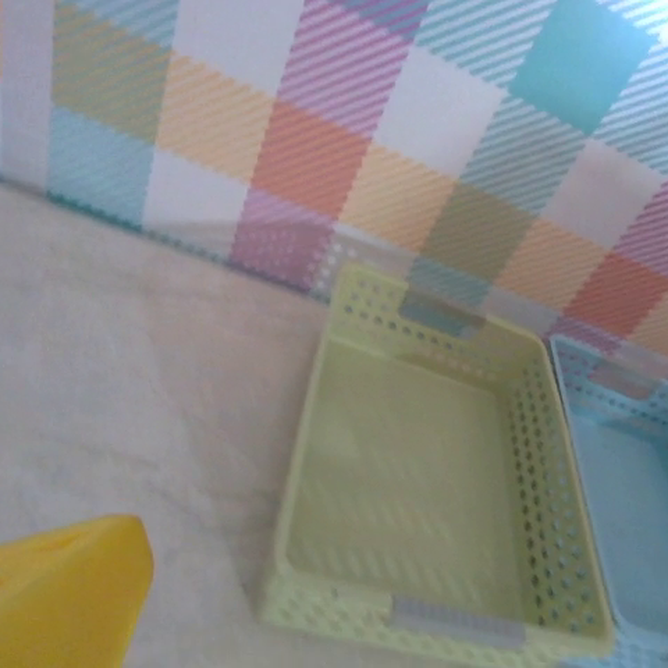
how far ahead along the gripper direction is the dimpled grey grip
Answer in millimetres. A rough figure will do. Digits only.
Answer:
118
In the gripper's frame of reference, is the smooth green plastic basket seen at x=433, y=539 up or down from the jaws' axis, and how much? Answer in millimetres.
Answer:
down: 246
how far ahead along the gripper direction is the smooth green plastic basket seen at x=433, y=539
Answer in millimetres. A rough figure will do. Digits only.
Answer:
234
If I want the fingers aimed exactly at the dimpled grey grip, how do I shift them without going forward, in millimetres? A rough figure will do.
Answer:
left: 2; down: 177
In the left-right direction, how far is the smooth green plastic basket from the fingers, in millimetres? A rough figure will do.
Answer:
right: 12
